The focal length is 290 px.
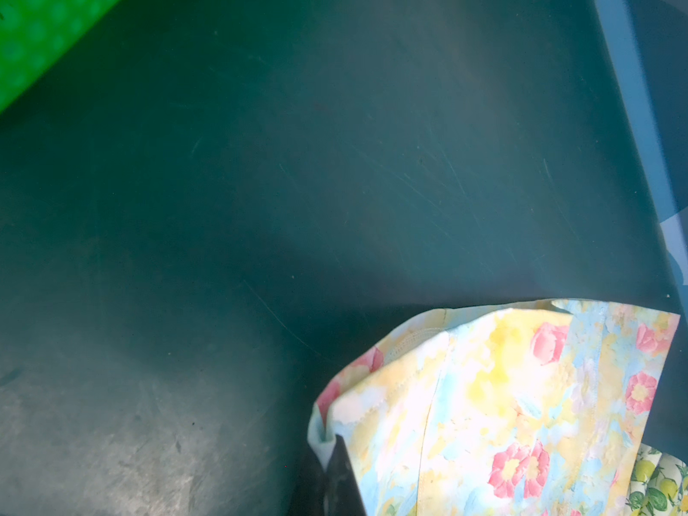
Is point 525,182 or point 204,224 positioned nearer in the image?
point 204,224

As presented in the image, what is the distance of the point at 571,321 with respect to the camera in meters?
0.263

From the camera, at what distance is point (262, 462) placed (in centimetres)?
13.7

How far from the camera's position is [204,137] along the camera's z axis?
0.119 m

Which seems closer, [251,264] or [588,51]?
[251,264]

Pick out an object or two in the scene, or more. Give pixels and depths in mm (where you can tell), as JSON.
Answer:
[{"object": "cloth", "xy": [496, 402], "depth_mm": 209}, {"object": "cream lemon skirt", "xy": [666, 491]}]

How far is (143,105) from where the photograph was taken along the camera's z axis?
0.355ft

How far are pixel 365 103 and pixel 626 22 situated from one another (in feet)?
0.910

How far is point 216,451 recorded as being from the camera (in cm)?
12.6

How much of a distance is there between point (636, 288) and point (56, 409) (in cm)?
50.5

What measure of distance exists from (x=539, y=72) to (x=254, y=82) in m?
0.216

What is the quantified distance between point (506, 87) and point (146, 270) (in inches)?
9.61

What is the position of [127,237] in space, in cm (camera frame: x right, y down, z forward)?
(-8.4, -0.7, 10.7)

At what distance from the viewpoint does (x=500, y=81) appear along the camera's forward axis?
21.0 centimetres

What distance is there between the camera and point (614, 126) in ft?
0.964

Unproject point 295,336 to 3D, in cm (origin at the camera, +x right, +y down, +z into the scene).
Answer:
(-2.5, 3.8, 14.3)

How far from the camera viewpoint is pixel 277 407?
0.459ft

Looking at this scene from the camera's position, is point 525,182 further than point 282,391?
Yes
